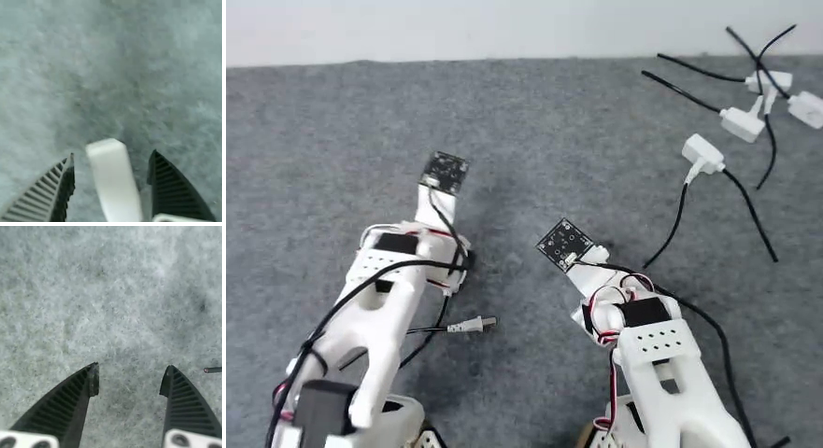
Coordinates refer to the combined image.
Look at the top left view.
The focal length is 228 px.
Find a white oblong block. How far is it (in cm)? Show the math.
Location: (114, 187)
Edge pixels: (97, 193), (135, 182)
Size in the image = √((135 − 97)² + (193 − 182)²) = 40 px
Physical size ≈ 2.3 cm
Distance from the camera = focal length × physical size ÷ size in the image = 228 × 2.3 ÷ 40 = 13.1 cm
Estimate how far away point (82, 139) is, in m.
0.157
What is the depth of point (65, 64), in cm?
15.9
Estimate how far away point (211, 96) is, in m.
0.152
